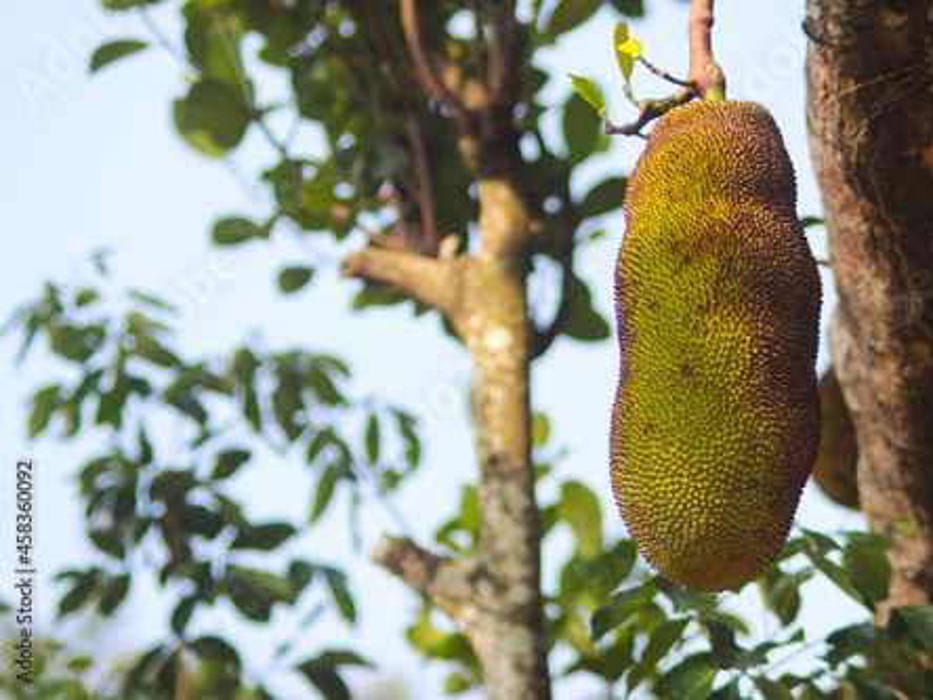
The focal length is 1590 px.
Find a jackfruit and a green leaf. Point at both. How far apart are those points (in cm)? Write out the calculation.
Jackfruit: at (715, 350), depth ≈ 128.5 cm
Green leaf: at (213, 116), depth ≈ 220.6 cm
Gap in the image plane ≈ 67.1 cm
Depth gap = 220.6 − 128.5 = 92.1 cm
Total distance = √(gap in the image plane² + depth gap²) = √(67.1² + 92.1²) = 114.0 cm
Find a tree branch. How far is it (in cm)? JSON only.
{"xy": [410, 276], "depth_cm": 205.6}
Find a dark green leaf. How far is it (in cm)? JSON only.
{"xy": [929, 633], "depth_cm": 158.1}
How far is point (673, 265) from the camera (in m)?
1.329
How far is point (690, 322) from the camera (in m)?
1.302
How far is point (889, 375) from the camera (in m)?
1.704
